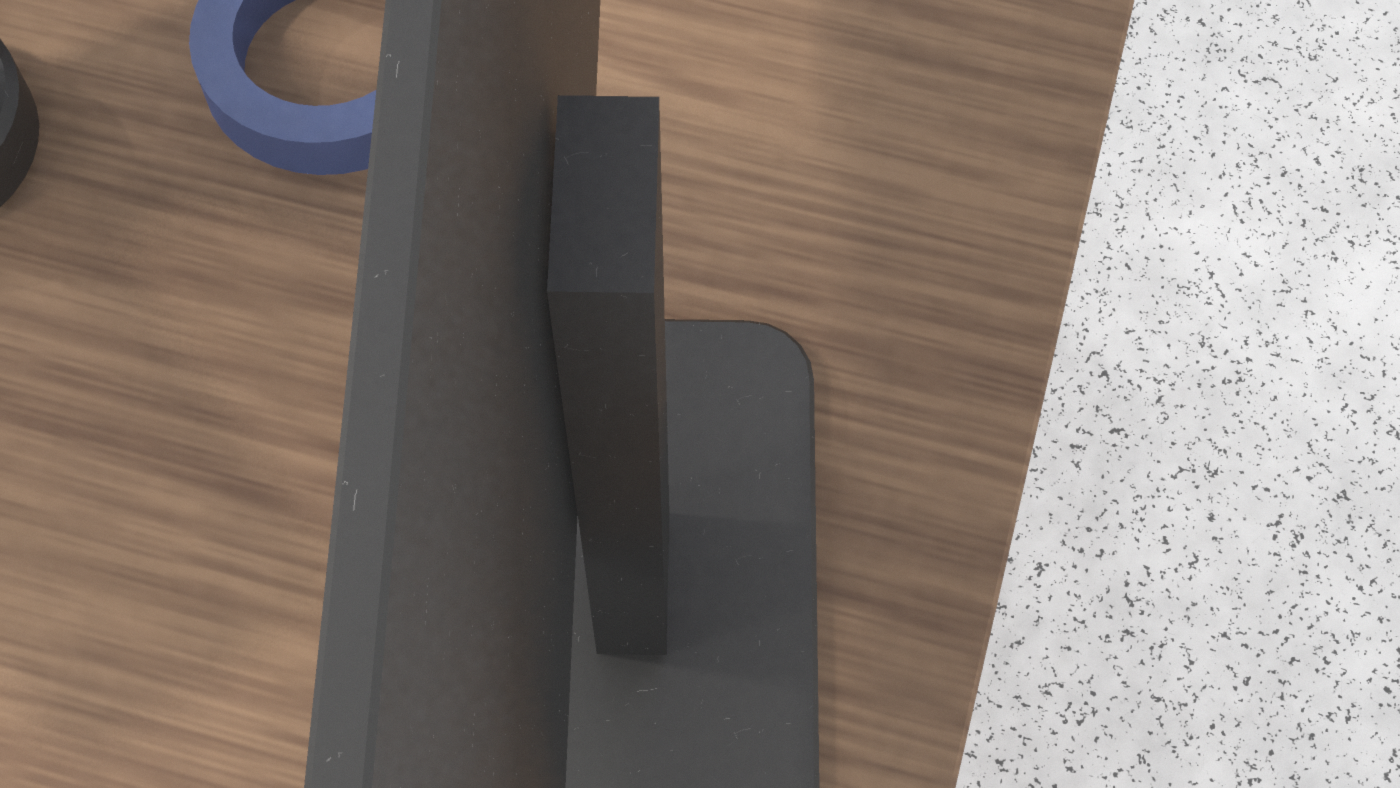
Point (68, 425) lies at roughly 746 mm from the camera.
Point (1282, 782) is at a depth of 1442 mm.
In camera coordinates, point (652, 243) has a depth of 459 mm.
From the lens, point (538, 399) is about 452 mm away.
